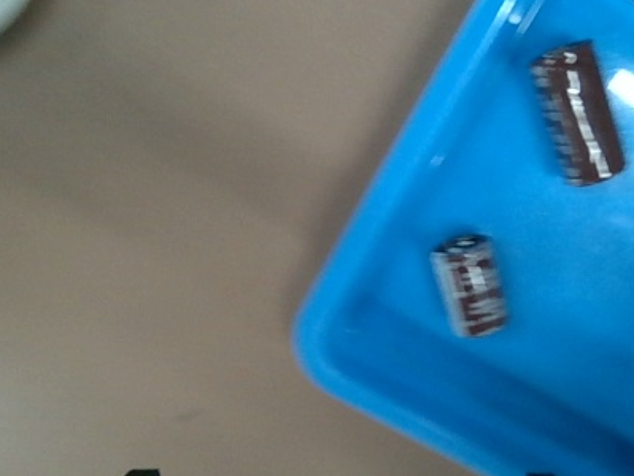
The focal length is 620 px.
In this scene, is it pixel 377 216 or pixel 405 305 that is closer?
pixel 377 216

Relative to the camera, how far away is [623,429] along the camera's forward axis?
1.096ft

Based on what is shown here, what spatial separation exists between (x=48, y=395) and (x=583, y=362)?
1.068 ft

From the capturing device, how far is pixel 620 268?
30.8cm

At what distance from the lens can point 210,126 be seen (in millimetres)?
328

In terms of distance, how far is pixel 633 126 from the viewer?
0.938 feet

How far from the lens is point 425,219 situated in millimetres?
319

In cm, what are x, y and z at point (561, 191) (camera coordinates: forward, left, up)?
(30.1, -12.3, 2.4)

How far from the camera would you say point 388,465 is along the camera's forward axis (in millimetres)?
371

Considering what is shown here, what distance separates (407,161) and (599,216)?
0.351 feet

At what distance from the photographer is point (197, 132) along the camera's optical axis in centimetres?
33.0

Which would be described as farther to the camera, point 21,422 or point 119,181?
point 21,422

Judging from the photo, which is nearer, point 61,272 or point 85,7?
point 85,7

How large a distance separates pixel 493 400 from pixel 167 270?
199 millimetres

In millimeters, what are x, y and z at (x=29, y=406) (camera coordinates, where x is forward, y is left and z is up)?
(404, 182, -108)

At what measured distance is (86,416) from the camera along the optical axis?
1.308 feet

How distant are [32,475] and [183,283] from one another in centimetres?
18.6

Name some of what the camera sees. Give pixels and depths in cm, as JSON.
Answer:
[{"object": "blue tray", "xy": [393, 283], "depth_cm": 33.3}]
